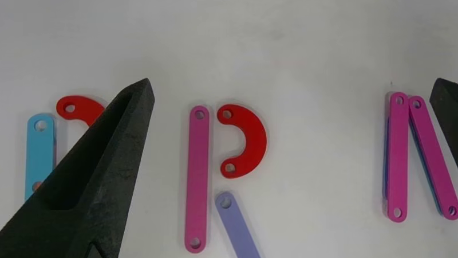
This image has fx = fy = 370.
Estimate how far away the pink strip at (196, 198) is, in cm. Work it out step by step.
True span ~ 12.9 cm
Edge pixels: (194, 253), (200, 105)
Span in pixels = sqrt((200 - 194)**2 + (253 - 105)**2) = 148 px
Distance from the camera = focal length * true span / span in pixels = 370 * 12.9 / 148 = 32.2 cm
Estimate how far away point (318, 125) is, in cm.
37.1
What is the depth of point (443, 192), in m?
0.370
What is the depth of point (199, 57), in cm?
36.2
